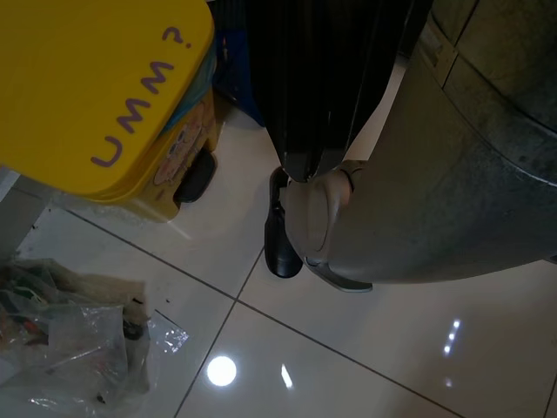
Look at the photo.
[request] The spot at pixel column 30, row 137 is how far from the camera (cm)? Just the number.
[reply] 34.0
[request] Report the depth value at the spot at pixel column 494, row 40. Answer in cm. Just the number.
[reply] 12.2
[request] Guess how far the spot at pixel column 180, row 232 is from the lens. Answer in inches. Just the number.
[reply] 24.8
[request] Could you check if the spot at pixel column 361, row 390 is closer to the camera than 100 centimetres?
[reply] Yes.
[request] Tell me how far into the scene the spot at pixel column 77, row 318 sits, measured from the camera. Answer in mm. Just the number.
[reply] 498
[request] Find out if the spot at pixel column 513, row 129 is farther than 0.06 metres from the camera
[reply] Yes.
